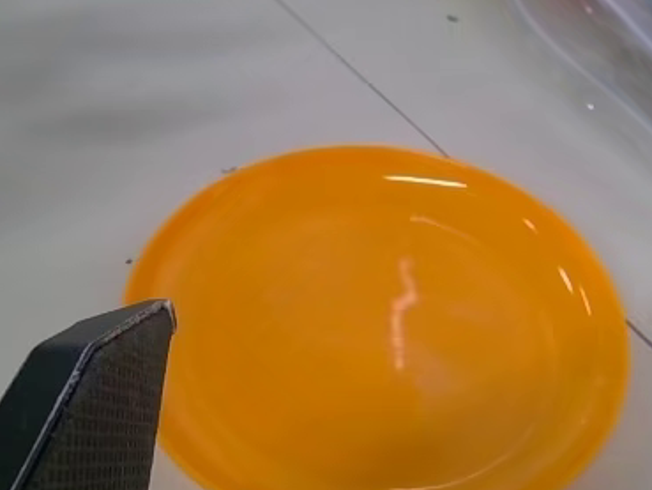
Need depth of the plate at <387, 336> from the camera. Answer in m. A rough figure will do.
Close to 0.29 m.

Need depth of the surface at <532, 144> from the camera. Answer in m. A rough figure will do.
Close to 0.40 m.

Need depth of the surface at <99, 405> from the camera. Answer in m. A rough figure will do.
Close to 0.07 m.

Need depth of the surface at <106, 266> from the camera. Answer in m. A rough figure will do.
Close to 0.31 m.

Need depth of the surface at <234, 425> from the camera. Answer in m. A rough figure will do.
Close to 0.25 m.

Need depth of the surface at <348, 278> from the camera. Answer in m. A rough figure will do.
Close to 0.31 m.

